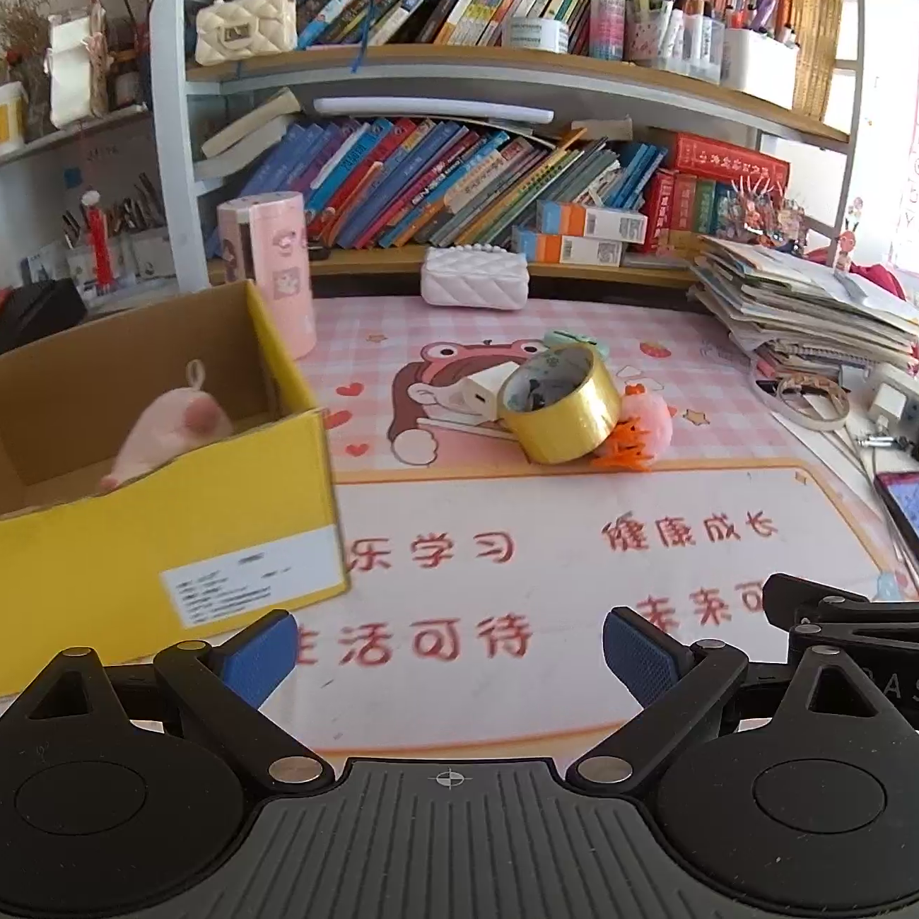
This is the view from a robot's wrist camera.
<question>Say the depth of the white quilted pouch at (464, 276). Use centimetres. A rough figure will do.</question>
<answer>56</answer>
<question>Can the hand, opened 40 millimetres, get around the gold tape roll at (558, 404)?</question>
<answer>nope</answer>
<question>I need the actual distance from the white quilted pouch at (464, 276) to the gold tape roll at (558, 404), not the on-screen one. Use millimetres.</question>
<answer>299</answer>
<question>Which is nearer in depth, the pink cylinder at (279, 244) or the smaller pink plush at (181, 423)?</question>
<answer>smaller pink plush</answer>
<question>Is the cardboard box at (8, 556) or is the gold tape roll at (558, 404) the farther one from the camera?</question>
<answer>gold tape roll</answer>
